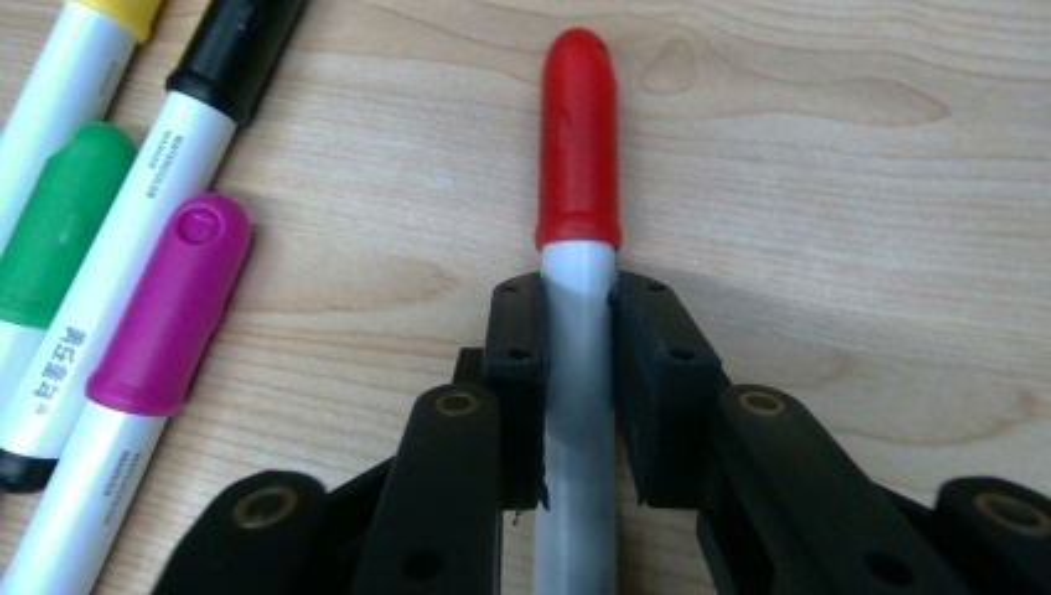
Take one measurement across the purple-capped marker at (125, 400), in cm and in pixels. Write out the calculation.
Real size ≈ 1.6 cm
Endpoints: (88, 382), (164, 419)
Size in the image = sqrt((164 - 88)^2 + (419 - 382)^2) = 85 px
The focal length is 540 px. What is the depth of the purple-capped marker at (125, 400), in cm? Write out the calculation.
Depth = focal length * real size / size in the image = 540 * 1.6 / 85 = 10.2 cm
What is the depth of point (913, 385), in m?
0.104
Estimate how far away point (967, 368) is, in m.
0.104
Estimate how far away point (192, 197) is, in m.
0.118
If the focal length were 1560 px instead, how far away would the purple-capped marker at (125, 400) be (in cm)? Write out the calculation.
Depth = focal length * real size / size in the image = 1560 * 1.6 / 85 = 29.4 cm
